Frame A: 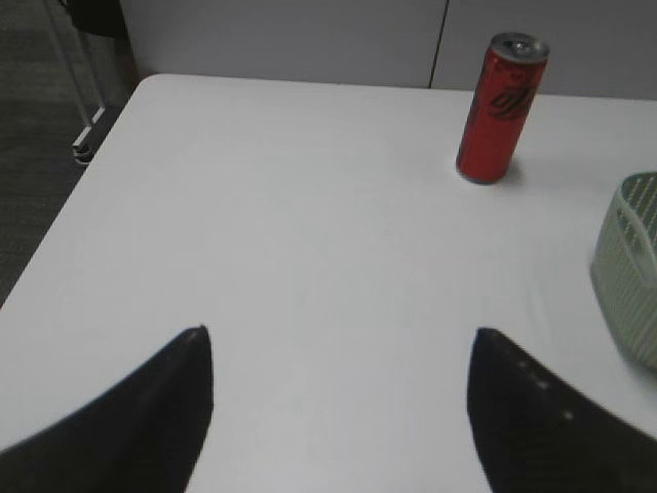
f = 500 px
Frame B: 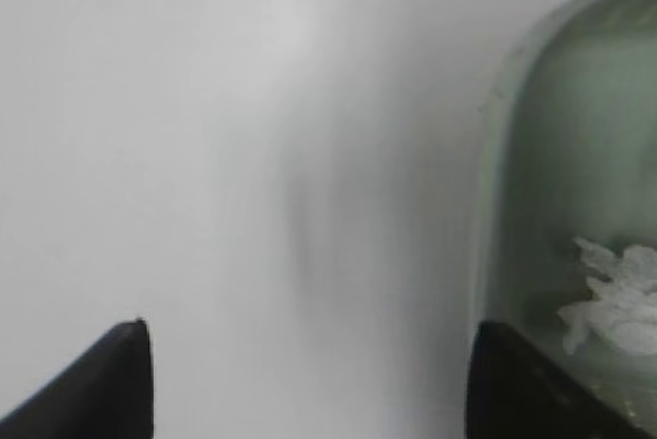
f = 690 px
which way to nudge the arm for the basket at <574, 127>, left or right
Right.

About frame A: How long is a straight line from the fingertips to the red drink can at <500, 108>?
0.416m.

